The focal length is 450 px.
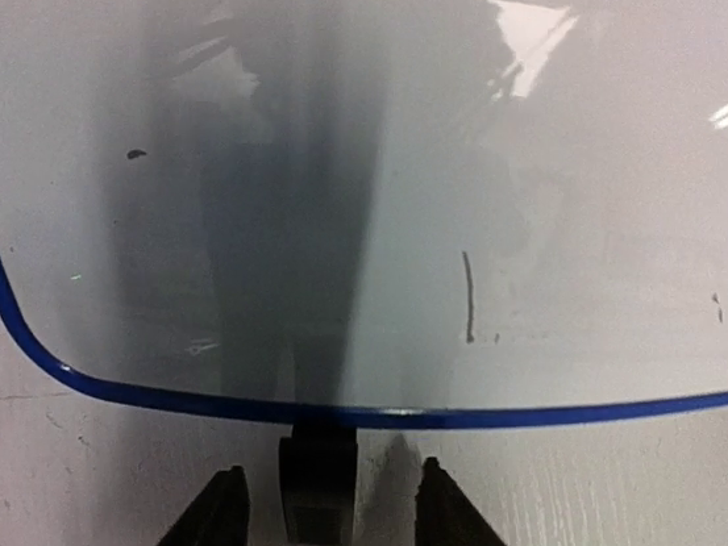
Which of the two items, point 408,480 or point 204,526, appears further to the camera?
point 408,480

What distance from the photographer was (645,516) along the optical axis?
4.14 inches

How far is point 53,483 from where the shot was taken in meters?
0.09

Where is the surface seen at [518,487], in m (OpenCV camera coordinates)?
(0.042, 0.058, 0.107)

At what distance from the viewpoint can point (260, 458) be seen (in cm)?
10.4

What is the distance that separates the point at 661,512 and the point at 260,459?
123 mm

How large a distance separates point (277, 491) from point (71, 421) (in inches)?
2.39

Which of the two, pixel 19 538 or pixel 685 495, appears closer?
pixel 19 538

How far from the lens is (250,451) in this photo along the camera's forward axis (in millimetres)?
105

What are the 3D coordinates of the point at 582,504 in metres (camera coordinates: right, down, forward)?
(0.063, 0.066, 0.106)

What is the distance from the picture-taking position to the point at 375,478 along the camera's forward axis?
10.6 cm

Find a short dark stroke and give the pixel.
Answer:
[470,304]

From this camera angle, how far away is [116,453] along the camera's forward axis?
0.10m

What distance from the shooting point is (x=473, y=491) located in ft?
0.35

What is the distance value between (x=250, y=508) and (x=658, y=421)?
0.405ft

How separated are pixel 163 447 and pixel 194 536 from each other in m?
0.04

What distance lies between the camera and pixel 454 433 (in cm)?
11.2
